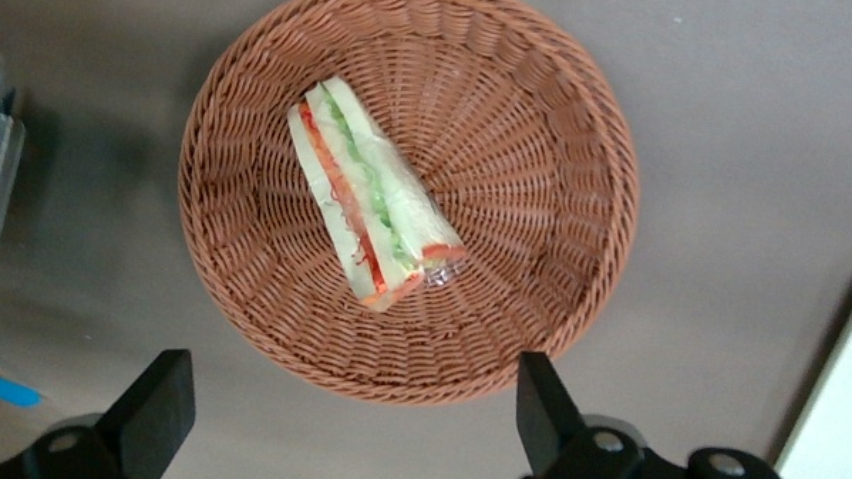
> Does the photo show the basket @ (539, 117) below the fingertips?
No.
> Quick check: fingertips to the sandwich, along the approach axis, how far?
Approx. 5.8 inches.
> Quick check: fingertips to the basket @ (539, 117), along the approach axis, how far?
Approx. 8.6 inches.
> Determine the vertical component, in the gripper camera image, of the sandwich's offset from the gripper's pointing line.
A correction of 0.8 inches up.
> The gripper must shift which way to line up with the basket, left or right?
Going by the photo, right.
